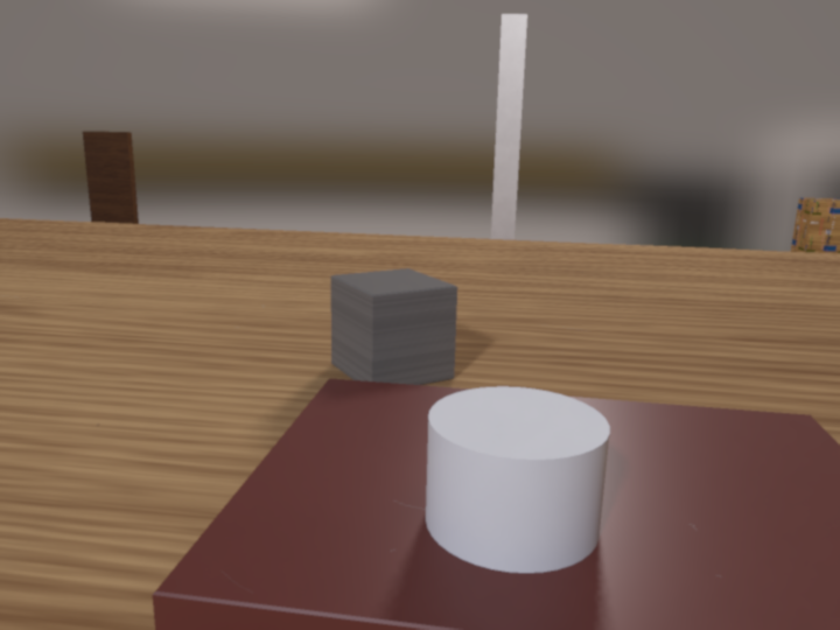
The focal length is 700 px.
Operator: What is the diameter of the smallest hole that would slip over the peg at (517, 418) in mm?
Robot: 40
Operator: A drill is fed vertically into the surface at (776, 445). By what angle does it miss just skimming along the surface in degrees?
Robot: 90
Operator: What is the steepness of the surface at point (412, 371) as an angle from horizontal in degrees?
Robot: 90
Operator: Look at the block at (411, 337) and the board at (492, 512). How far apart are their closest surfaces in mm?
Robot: 23
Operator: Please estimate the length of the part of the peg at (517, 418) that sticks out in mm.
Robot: 26
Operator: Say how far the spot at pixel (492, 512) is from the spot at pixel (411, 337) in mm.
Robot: 145
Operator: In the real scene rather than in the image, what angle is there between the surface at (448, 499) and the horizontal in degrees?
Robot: 90
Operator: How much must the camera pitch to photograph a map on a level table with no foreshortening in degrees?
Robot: 75
